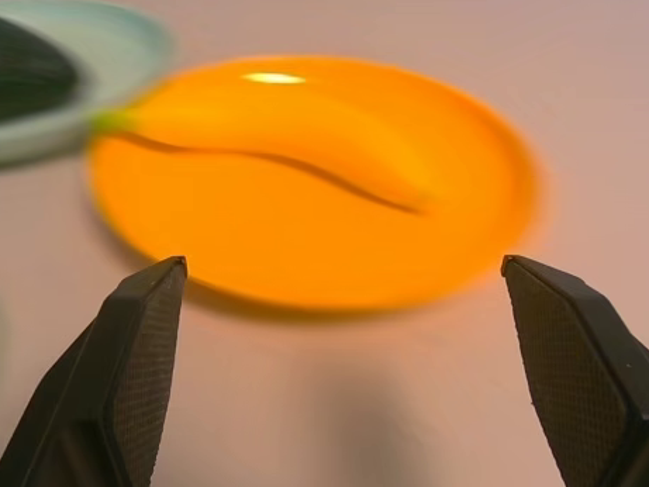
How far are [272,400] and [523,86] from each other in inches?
10.08

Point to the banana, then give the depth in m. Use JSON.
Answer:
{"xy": [278, 131], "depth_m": 0.275}

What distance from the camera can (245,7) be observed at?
39.9 cm

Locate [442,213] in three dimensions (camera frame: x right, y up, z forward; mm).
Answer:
(50, 13, 238)

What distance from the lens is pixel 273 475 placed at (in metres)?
0.15

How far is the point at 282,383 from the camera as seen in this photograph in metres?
0.17

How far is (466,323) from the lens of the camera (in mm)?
202

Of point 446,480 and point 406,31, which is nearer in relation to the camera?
point 446,480

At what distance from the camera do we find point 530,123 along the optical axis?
304 mm

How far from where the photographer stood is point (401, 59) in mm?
351

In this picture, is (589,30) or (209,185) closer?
(209,185)

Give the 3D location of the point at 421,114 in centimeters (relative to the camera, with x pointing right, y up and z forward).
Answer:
(5.0, 6.7, 29.0)

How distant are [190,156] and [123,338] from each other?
0.18 metres

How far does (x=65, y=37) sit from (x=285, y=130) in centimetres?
16.1

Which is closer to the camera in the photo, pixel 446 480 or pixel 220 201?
pixel 446 480

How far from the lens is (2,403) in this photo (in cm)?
16.6

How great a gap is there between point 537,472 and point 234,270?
117 millimetres

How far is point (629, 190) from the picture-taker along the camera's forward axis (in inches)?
10.36
